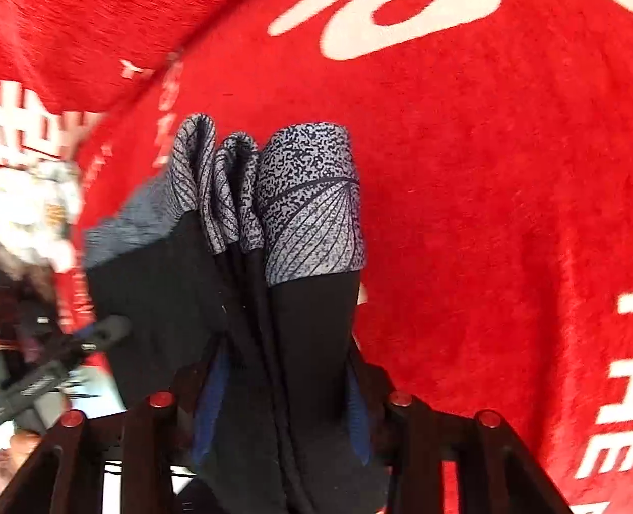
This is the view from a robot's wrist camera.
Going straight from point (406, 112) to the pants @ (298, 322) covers 12 centimetres.
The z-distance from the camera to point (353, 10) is 15 centimetres.
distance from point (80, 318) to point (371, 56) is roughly 70 centimetres
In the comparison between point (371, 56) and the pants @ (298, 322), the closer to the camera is the pants @ (298, 322).
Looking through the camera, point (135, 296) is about 17 centimetres away.
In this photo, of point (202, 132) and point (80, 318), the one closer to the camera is point (202, 132).
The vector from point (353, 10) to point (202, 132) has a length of 14 centimetres.
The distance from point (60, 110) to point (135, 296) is 42 centimetres.
